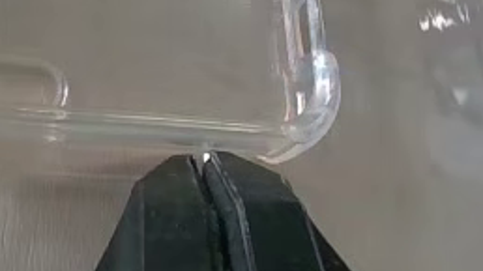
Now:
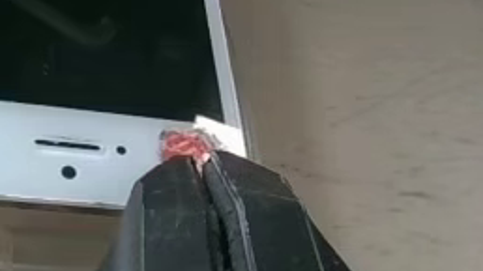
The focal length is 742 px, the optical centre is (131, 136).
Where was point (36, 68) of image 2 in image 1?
moved
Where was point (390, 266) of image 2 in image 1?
out of view
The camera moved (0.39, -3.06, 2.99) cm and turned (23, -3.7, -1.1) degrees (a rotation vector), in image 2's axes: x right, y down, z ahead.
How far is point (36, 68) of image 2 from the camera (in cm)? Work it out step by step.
In image 1: it moved, so can't triangulate
Depth: about 11.6 cm
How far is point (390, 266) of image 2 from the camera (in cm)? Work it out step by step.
In image 1: out of view, so can't triangulate
Depth: about 12.1 cm
